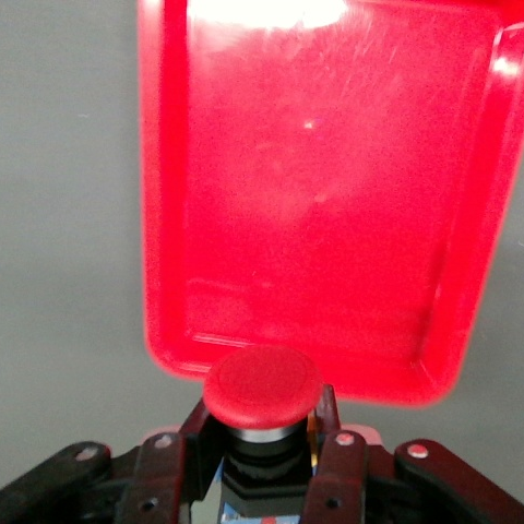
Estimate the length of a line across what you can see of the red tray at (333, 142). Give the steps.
Actual size ≈ 26.6 cm
Opposite edges: (143, 203), (505, 203)
Size in pixels = 505 - 143 = 362 px
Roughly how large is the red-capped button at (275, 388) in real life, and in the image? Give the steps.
Actual size ≈ 4.0 cm
Opposite edges: (204, 388), (321, 388)
Size in pixels = 321 - 204 = 117 px
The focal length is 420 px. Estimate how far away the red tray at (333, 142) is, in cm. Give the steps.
Distance from the camera = focal length * actual size / size in pixels = 420 * 26.6 / 362 = 30.9 cm
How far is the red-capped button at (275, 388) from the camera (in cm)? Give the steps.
Distance from the camera = focal length * actual size / size in pixels = 420 * 4.0 / 117 = 14.4 cm
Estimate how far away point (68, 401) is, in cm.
41.1
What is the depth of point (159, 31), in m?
0.280
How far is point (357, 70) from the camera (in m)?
0.298
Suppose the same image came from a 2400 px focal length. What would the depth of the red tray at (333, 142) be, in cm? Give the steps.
Distance from the camera = focal length * actual size / size in pixels = 2400 * 26.6 / 362 = 176.4 cm
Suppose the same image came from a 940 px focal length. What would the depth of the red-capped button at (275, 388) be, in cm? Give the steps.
Distance from the camera = focal length * actual size / size in pixels = 940 * 4.0 / 117 = 32.1 cm
